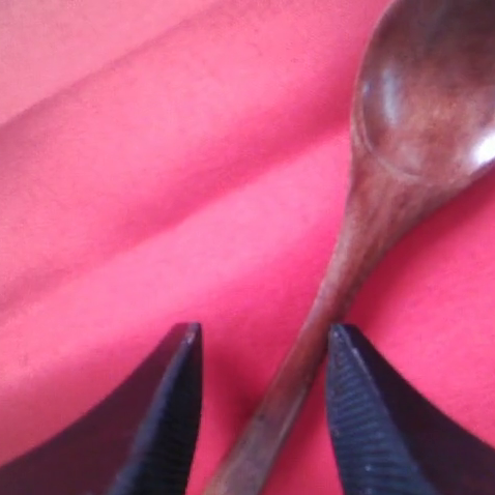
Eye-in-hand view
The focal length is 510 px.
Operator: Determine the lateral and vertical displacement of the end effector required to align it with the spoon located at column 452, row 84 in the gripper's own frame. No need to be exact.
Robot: Shift it 0.04 metres to the right and 0.06 metres up.
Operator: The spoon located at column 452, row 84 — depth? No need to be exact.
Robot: Its depth is about 0.11 metres.
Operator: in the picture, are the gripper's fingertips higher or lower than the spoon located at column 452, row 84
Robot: In the picture, the gripper's fingertips appear lower than the spoon located at column 452, row 84.
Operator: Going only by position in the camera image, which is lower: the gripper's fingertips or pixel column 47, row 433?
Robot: Pixel column 47, row 433 is lower in the camera image.
